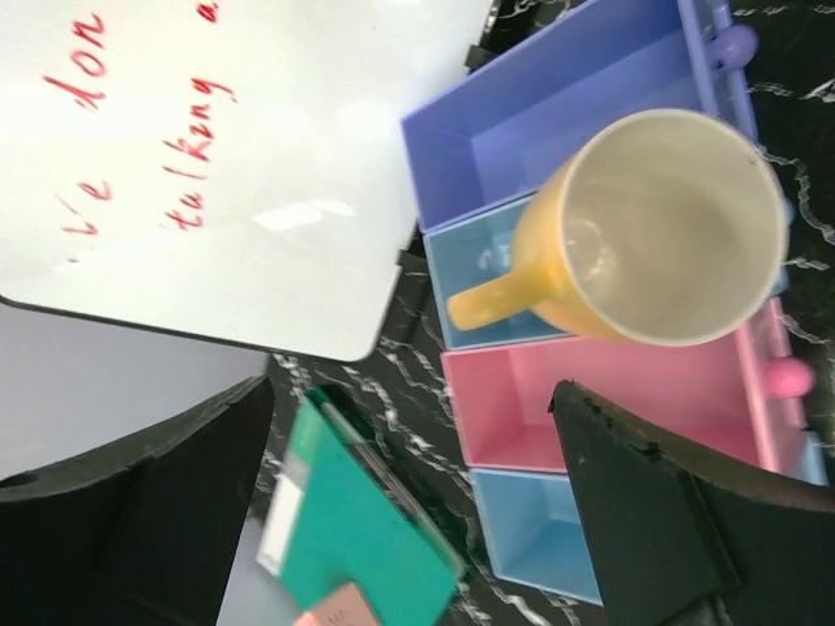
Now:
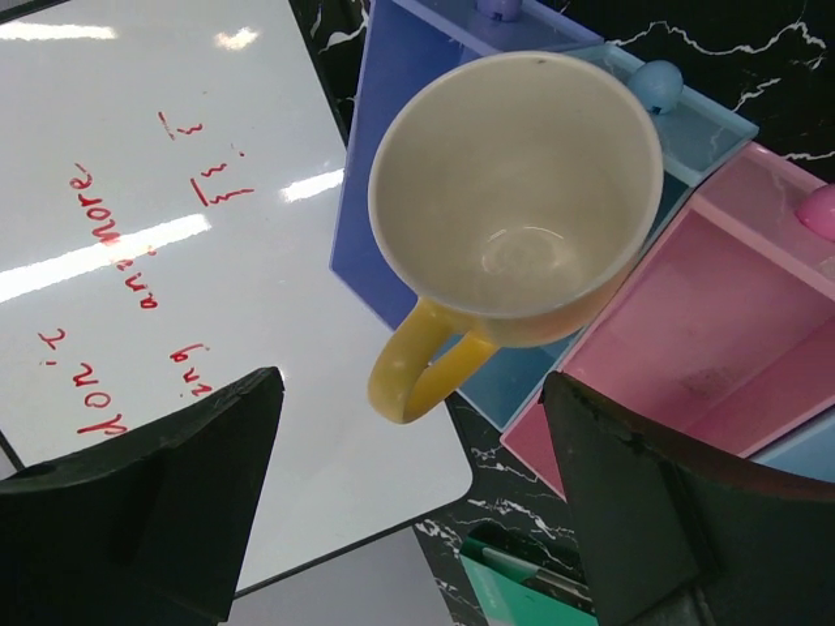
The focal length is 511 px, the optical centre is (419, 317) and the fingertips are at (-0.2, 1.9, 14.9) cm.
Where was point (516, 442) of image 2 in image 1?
[455, 364]
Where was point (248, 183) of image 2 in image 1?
out of view
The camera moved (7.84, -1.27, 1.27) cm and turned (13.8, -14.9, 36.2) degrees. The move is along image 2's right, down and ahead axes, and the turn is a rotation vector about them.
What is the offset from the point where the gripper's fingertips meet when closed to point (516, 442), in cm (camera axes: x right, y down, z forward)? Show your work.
Same point in image 1: (455, 364)
Lens distortion: small
With the camera's turn undone = (455, 364) rotated by (-13.8, 14.9, -36.2) degrees = (655, 414)
Disparity in x = 655 − 516 = 139 px
Pixels from centre = 655 − 419 = 236 px
Depth = (focal length × move right − pixels from centre × move ahead) ÷ disparity = (511 × 7.84 − 236 × 1.27) ÷ 139 = (4006.24 − 299.72) ÷ 139 = 3706.52 ÷ 139 = 26.7 cm
Right of the camera = (x − centre x) × depth ÷ focal length = (516 − 419) × 26.7 ÷ 511 = 5.1 cm
Down from the camera = (y − centre y) × depth ÷ focal length = (442 − 317) × 26.7 ÷ 511 = 6.5 cm
From the fingertips = (right, down, depth) − fingertips = (5.1, 6.5, 26.7) − (-0.2, 1.9, 14.9) = (5.3, 4.6, 11.8) cm
Would the fingertips close on that exact spot? no
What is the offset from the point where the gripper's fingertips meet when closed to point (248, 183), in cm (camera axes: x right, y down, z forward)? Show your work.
Same point in image 1: out of view, so can't triangulate
Estimated depth ≈ 33.3 cm
Right of the camera = (x − centre x) × depth ÷ focal length = (248 − 419) × 33.3 ÷ 511 = -11.1 cm
Down from the camera = (y − centre y) × depth ÷ focal length = (183 − 317) × 33.3 ÷ 511 = -8.7 cm
From the fingertips = (right, down, depth) − fingertips = (-11.1, -8.7, 33.3) − (-0.2, 1.9, 14.9) = (-10.9, -10.6, 18.4) cm
Would the fingertips close on that exact spot? no
